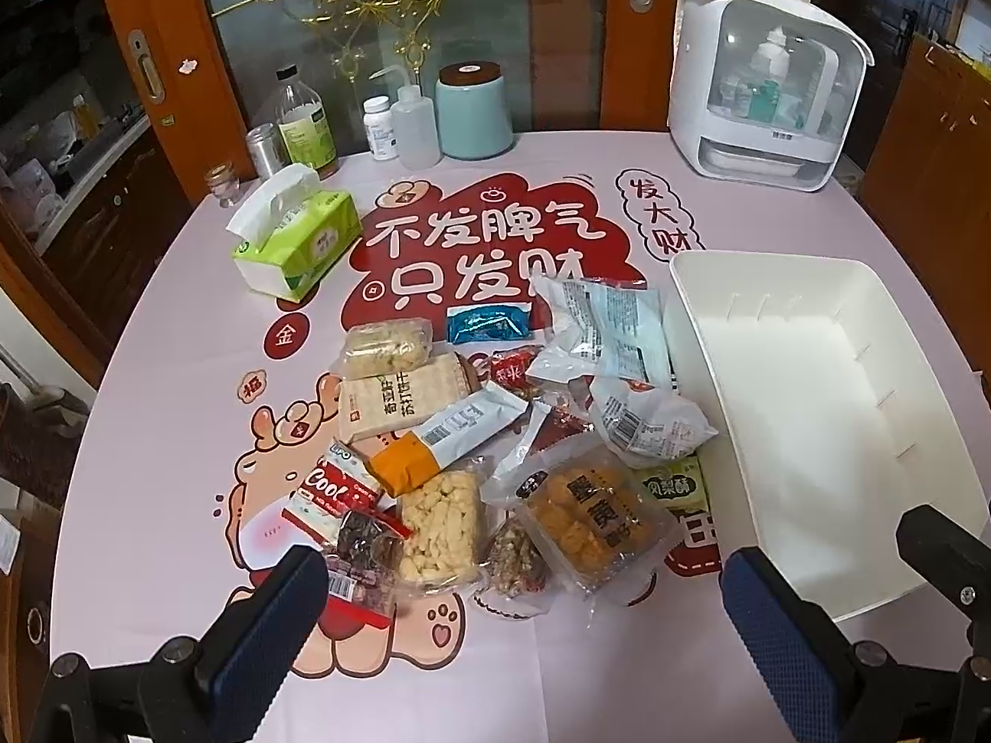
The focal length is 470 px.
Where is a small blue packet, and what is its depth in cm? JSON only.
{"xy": [489, 322], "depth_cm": 42.8}
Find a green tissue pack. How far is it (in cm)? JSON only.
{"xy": [298, 243], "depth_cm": 43.9}
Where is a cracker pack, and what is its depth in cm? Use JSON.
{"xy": [401, 400], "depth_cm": 39.3}
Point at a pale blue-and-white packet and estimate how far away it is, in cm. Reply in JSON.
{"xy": [612, 335], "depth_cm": 39.6}
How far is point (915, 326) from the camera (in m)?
0.447
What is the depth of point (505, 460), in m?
0.367
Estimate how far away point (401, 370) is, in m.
0.404
